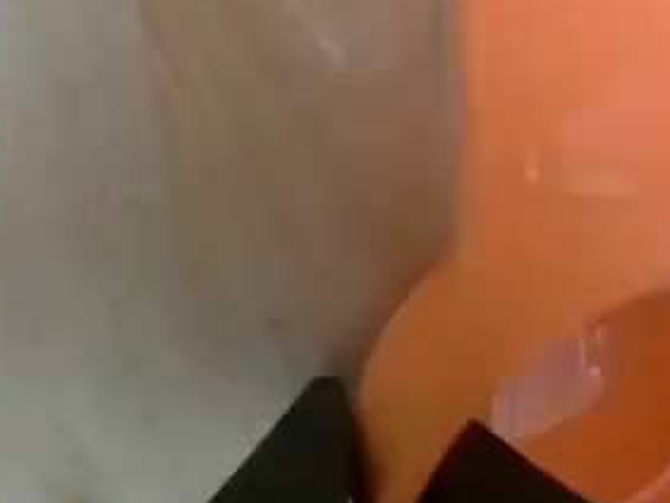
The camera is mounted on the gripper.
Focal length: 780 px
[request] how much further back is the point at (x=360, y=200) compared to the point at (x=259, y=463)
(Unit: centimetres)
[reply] approximately 3 cm
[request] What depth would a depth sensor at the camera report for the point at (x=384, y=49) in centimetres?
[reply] approximately 10 cm
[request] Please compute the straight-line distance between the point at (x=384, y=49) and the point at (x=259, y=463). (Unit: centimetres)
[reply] approximately 5 cm
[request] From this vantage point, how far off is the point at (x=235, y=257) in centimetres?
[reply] approximately 10 cm
